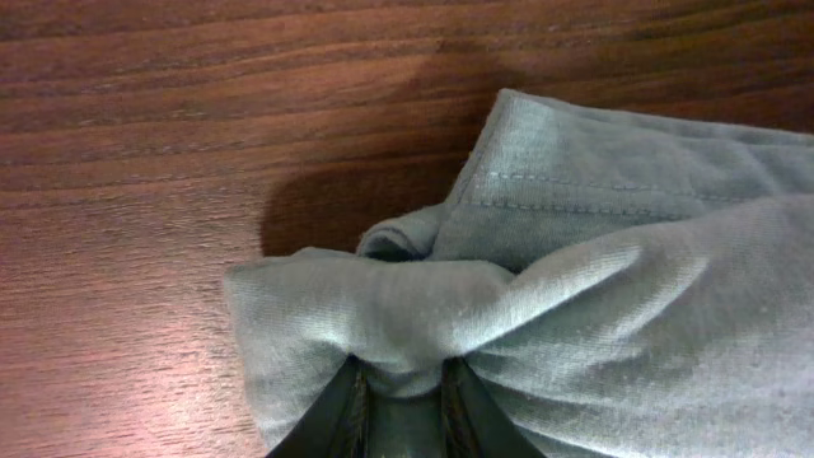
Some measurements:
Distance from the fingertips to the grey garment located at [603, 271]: 5.0 cm.
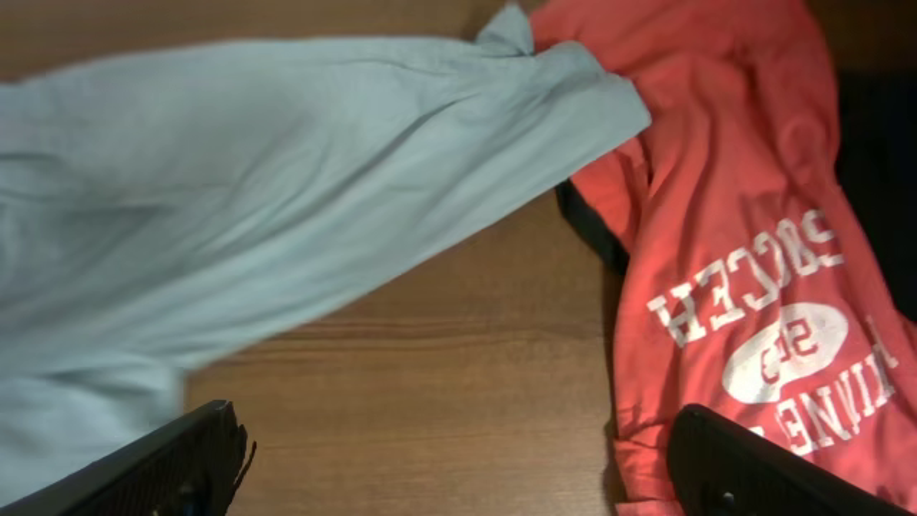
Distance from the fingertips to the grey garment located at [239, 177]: 39.7 cm.
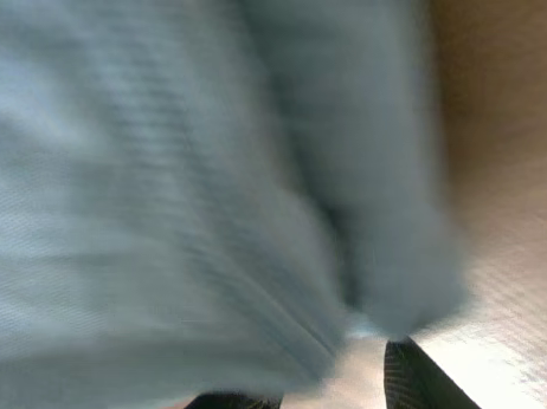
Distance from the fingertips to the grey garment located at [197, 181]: 5.6 cm.
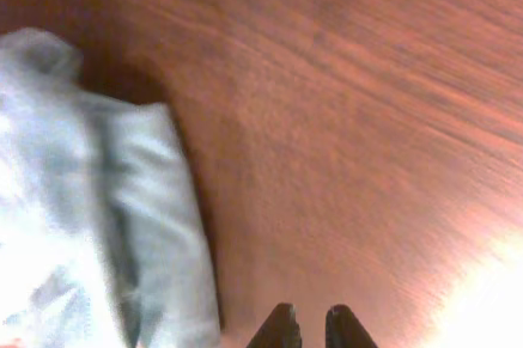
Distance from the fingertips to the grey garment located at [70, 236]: 10.7 cm.
